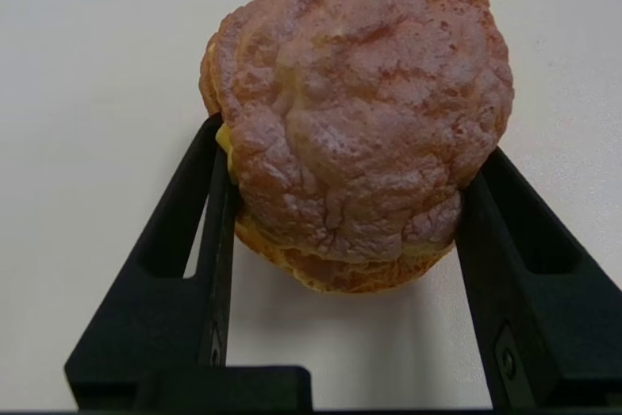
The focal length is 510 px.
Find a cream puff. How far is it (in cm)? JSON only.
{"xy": [354, 112], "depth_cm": 9.7}
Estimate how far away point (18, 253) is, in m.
0.16
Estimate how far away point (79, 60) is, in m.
0.20
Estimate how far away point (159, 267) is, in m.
0.09
